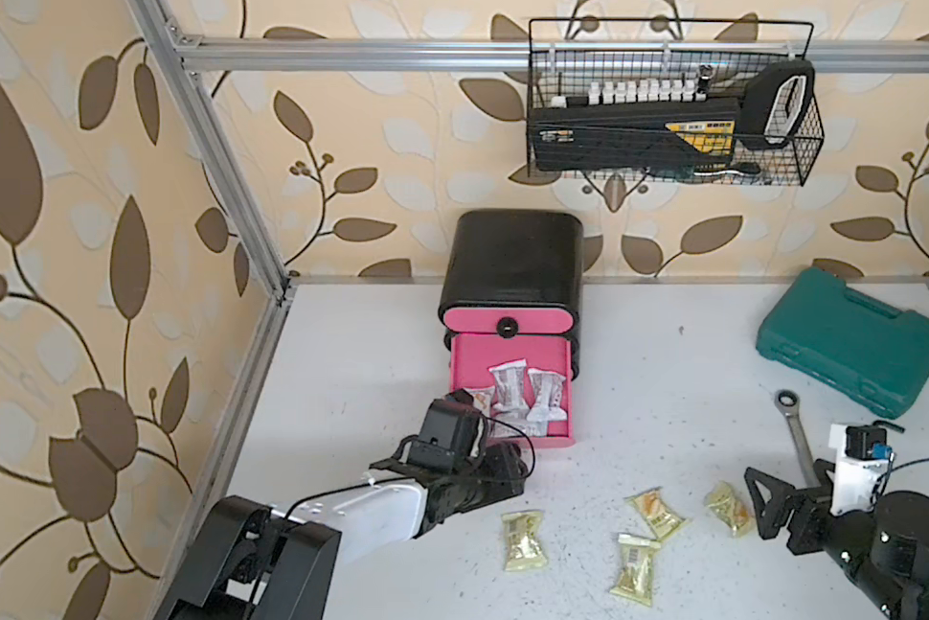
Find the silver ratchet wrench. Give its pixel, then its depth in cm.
(786, 401), 106.4 cm
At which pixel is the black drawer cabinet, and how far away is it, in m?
(523, 271), 1.013 m
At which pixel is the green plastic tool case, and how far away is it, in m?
(880, 352), 1.092 m
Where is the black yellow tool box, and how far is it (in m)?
(668, 133), 0.840 m
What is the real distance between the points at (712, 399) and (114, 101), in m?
0.88
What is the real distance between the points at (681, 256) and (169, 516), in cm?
88.2
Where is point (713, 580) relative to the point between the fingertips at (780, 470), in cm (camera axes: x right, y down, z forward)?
-5.9, 15.5, 8.8
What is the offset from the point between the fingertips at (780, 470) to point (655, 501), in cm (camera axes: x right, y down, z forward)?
-12.6, 6.6, 13.8
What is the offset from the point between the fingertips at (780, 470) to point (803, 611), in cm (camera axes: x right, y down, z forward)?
4.7, 18.5, 6.1
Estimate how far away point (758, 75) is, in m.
0.84
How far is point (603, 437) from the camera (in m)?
1.03
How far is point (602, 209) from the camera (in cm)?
115.4
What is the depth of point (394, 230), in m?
1.19
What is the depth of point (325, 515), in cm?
53.9
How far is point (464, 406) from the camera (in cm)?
76.5
